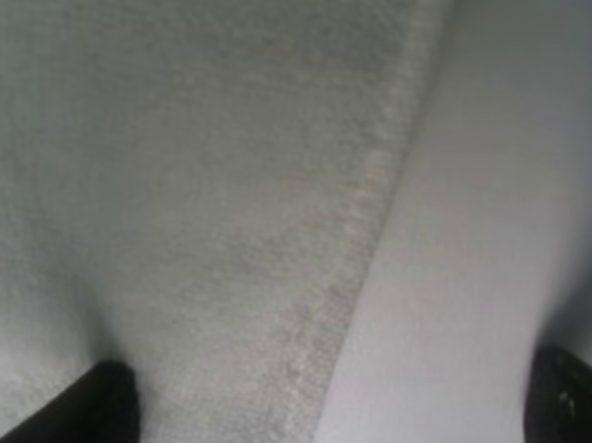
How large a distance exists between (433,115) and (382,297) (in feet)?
0.116

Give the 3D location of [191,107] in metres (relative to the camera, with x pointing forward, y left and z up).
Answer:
(0.098, 0.017, 0.018)

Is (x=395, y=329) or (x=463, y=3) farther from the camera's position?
(x=395, y=329)

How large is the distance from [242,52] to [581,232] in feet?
0.214

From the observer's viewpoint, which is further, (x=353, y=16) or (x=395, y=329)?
(x=395, y=329)

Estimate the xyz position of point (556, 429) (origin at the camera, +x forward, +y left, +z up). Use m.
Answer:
(0.108, -0.046, -0.037)

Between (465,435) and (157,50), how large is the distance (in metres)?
0.098

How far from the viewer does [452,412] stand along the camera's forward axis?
0.126 metres

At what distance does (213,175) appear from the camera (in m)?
0.103

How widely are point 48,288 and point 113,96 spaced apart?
40 millimetres

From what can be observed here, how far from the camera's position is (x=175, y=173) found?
0.103 meters

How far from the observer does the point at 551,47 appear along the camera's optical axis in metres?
0.093

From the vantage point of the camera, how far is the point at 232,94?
3.81 inches

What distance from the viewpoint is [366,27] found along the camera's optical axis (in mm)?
92

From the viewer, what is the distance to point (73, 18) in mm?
92

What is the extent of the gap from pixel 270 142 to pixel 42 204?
0.041m

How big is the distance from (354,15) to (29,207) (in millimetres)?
63

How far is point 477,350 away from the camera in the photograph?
11.9 centimetres

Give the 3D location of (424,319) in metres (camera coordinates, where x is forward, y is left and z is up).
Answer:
(0.116, -0.024, -0.019)

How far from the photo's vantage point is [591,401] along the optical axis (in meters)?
0.096
